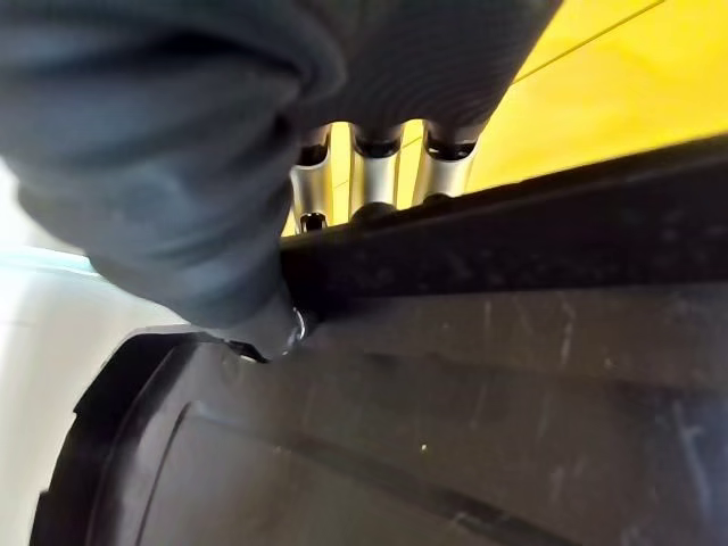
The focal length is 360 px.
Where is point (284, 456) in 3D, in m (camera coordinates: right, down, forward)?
(-0.018, 0.048, 0.104)

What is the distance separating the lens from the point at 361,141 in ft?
0.38

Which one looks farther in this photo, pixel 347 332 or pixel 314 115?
pixel 347 332

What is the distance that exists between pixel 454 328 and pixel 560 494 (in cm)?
3.7

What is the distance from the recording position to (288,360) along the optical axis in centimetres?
11.6

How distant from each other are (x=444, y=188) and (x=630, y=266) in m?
0.07

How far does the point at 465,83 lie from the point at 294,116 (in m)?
0.04

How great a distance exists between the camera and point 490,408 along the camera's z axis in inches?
2.98

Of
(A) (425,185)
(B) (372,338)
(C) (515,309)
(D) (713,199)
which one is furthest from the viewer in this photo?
(A) (425,185)

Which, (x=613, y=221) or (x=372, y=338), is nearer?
(x=613, y=221)

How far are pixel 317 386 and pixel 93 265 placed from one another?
6.3 cm

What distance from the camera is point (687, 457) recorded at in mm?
56

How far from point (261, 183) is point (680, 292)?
0.08 meters

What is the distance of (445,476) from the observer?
0.08 metres

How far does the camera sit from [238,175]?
0.06 m

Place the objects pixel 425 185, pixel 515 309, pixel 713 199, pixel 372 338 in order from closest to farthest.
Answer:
pixel 713 199 → pixel 515 309 → pixel 372 338 → pixel 425 185

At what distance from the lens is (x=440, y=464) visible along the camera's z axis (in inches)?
3.08

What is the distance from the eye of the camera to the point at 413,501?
0.08 m

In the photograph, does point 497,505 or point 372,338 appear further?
point 372,338

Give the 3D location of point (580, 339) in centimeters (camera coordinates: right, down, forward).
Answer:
(4.5, 0.9, 6.9)

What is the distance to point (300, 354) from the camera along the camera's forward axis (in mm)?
113

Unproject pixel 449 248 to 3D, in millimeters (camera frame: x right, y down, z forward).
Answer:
(23, -9, 79)

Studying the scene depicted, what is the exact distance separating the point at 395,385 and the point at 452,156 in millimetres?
71
